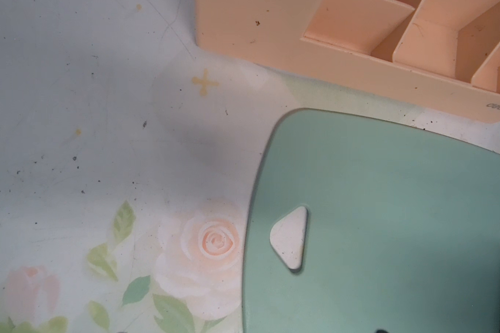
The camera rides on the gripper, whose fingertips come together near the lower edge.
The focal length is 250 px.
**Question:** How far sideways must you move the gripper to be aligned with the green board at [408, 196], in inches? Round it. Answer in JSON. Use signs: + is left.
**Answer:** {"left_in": -6}

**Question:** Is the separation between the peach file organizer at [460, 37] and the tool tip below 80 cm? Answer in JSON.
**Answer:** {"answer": true}

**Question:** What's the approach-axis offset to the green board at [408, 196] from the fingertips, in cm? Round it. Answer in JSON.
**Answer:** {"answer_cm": 16}

